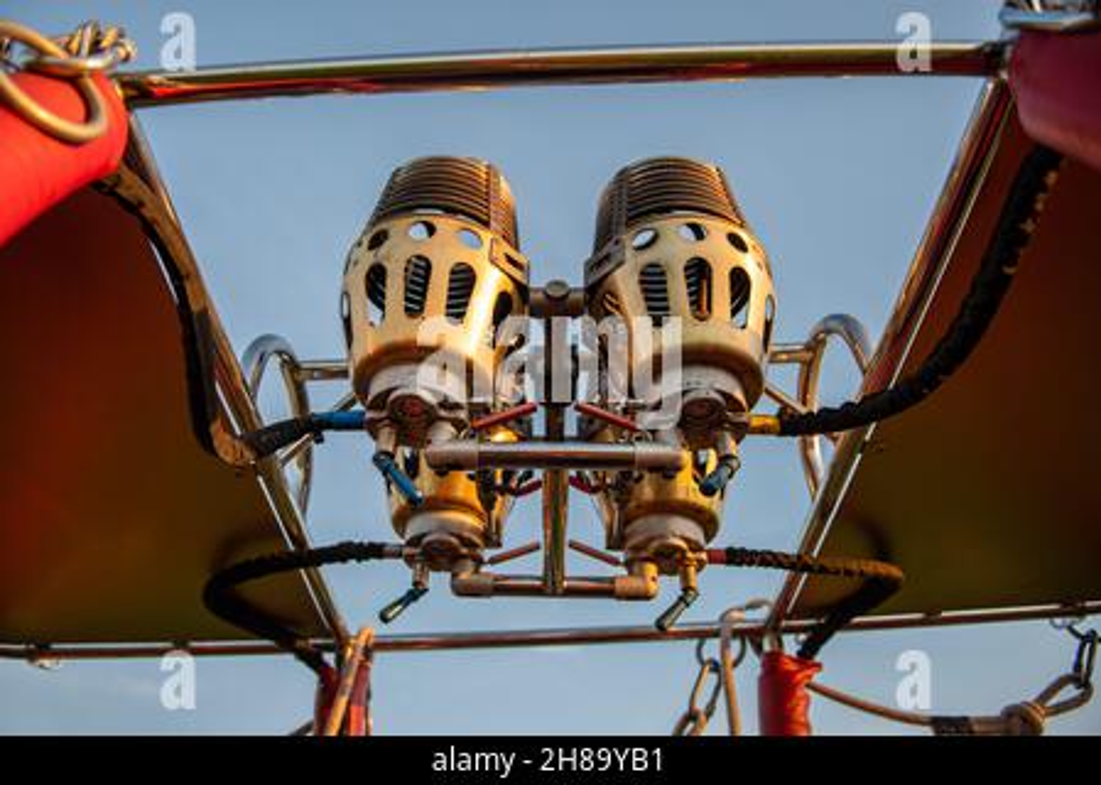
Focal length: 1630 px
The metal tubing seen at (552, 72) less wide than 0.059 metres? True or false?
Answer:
true
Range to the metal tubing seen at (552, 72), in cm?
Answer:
203.2 centimetres
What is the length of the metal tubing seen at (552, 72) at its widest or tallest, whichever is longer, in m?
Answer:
1.100 metres
